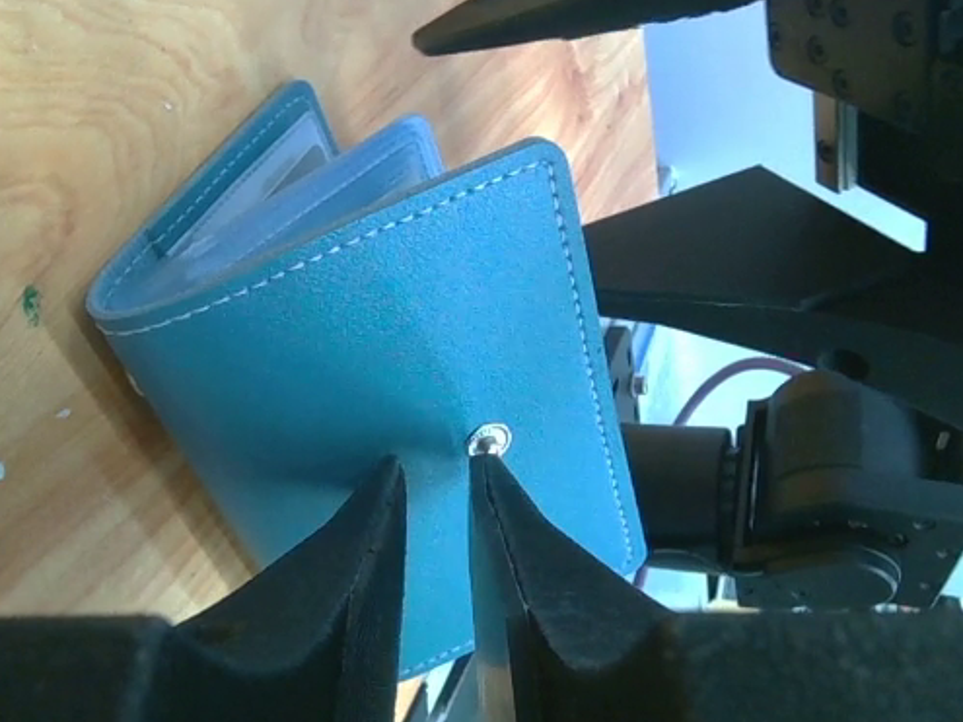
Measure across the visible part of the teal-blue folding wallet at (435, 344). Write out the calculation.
True size ≈ 7.4 cm
Endpoints: (213, 494), (582, 245)
Apparent size = sqrt((582 - 213)^2 + (494 - 245)^2) = 445 px
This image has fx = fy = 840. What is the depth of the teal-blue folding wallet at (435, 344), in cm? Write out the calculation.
Depth = focal length * true size / apparent size = 840 * 7.4 / 445 = 14.0 cm
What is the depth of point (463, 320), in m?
0.136
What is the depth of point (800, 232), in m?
0.179
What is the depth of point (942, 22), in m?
0.142
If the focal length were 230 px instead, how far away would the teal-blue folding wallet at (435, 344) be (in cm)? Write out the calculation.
Depth = focal length * true size / apparent size = 230 * 7.4 / 445 = 3.8 cm
